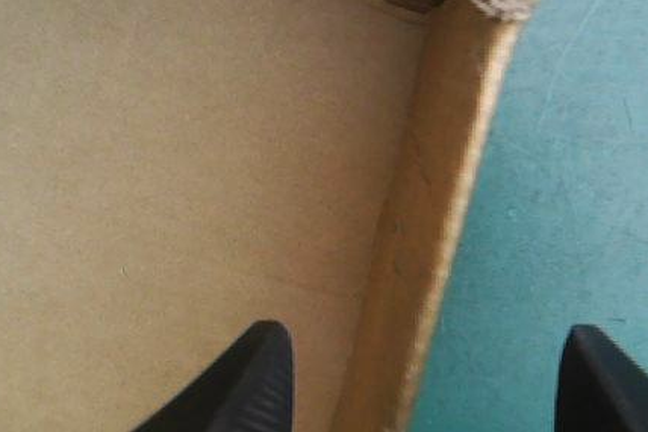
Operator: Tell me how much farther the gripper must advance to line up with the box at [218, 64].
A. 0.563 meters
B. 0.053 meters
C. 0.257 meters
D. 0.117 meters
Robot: D
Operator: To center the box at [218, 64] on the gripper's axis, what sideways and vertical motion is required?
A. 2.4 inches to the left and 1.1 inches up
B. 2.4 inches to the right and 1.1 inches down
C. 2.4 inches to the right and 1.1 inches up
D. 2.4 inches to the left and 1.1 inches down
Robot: A
